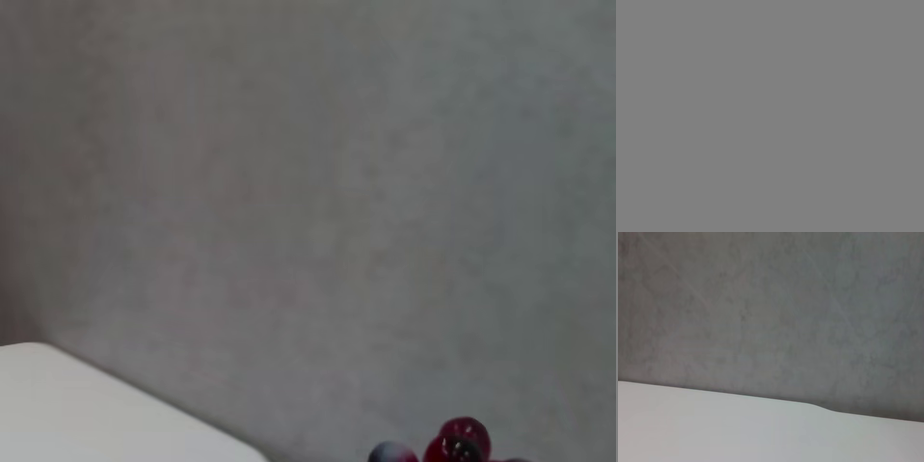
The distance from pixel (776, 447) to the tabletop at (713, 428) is 9.9 cm.
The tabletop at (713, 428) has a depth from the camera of 43.0 cm.
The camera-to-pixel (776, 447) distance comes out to 39.6 cm.
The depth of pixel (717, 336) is 57.6 cm.
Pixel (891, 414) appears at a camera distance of 59.8 cm.
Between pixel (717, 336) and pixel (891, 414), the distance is 38.7 cm.
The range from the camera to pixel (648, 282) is 55.5 cm.
